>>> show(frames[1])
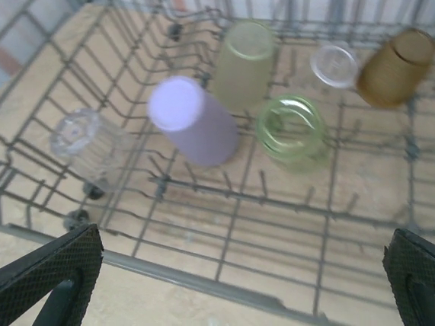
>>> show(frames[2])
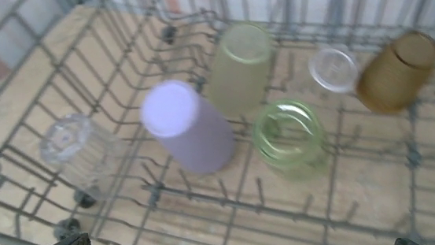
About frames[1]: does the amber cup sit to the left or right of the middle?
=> Right.
